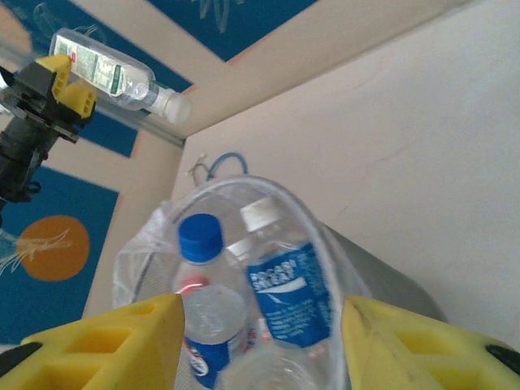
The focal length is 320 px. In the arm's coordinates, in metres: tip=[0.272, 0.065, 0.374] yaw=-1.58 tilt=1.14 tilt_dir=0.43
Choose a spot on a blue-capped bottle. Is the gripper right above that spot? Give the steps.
Blue-capped bottle: at (205, 309)
Going straight down, the gripper lands at: (500, 351)
Offset right in the image ≈ -0.123 m
Offset up in the image ≈ 0.020 m
Image right, in the arm's axes = (cos(yaw), sin(yaw)) = (cos(-1.58), sin(-1.58)) = (-0.009, -1.000)
Image up, in the arm's axes = (-sin(yaw), cos(yaw)) = (1.000, -0.009)
Move = offset right · image right + offset up · image up = -0.123 · (-0.009, -1.000) + 0.020 · (1.000, -0.009) = (0.021, 0.123) m
New position = tip + move = (0.272, 0.065) + (0.021, 0.123) = (0.293, 0.188) m
Length of the move = √(0.021² + 0.123²) = 0.125 m
Lined up (within 0.02 m)? 0.125 ≥ 0.02, so no
